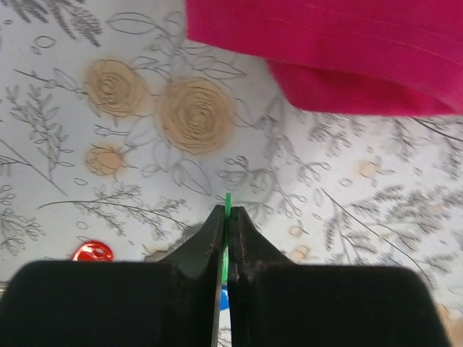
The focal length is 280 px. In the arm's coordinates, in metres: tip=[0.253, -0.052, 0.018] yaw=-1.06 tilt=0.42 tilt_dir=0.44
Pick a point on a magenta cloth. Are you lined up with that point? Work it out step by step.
Magenta cloth: at (325, 43)
Spot straight below the gripper: (225, 199)
Offset right in the image ≈ 0.036 m
Offset up in the image ≈ 0.082 m
Image right, in the arm's axes = (cos(yaw), sin(yaw)) = (cos(-1.06), sin(-1.06)) = (0.489, -0.872)
Image up, in the arm's axes = (-sin(yaw), cos(yaw)) = (0.872, 0.489)
Move = offset right * image right + offset up * image up = 0.036 * (0.489, -0.872) + 0.082 * (0.872, 0.489) = (0.089, 0.009) m
Target = tip + move = (0.253, -0.052) + (0.089, 0.009) = (0.342, -0.043) m
Length of the move = sqrt(0.089^2 + 0.009^2) = 0.089 m
Lined up (within 0.02 m)? 0.089 >= 0.02, so no
